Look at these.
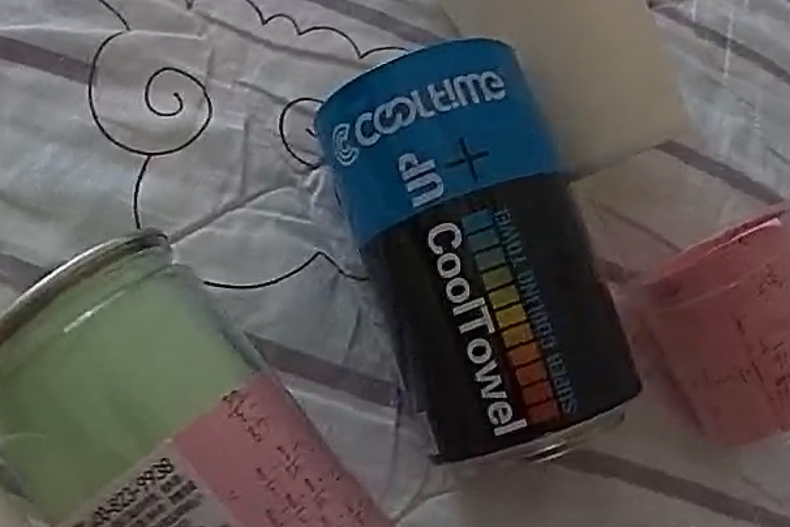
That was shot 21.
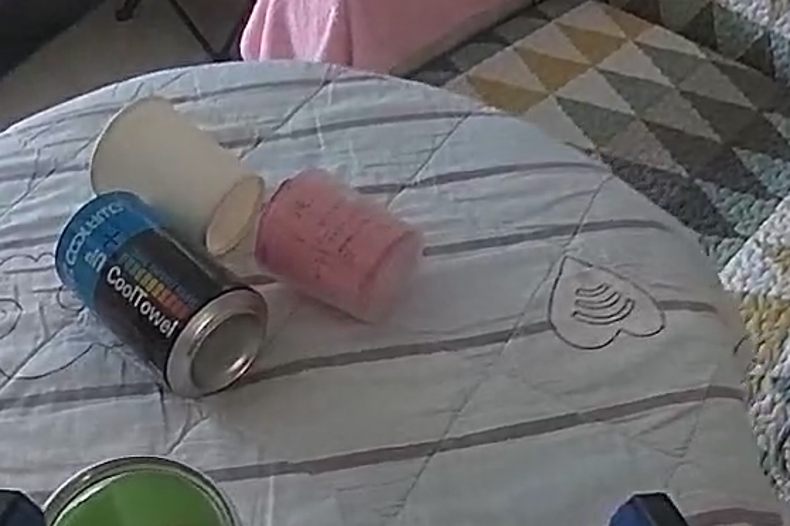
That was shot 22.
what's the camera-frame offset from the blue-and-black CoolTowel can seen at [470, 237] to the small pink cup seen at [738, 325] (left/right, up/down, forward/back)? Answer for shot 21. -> Right 3.5 in, down 0.9 in and forward 0.6 in.
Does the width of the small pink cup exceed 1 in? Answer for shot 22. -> Yep.
